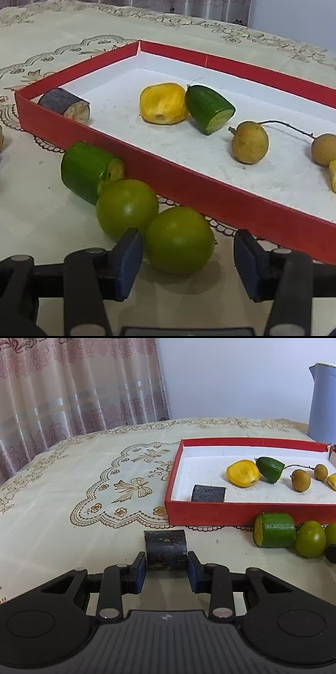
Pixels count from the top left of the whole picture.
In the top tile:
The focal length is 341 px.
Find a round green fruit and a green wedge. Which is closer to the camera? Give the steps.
Round green fruit: pixel (179, 239), depth ~ 15.8 cm
Green wedge: pixel (208, 107), depth ~ 26.6 cm
Compare the depths: 15.8 < 26.6
Closer to the camera: round green fruit
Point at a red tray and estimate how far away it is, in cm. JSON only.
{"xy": [243, 203], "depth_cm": 18.3}
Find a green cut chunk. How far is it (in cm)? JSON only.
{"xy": [89, 171], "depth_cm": 19.3}
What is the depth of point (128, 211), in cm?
17.4
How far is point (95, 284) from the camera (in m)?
0.07
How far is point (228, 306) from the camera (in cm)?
15.6
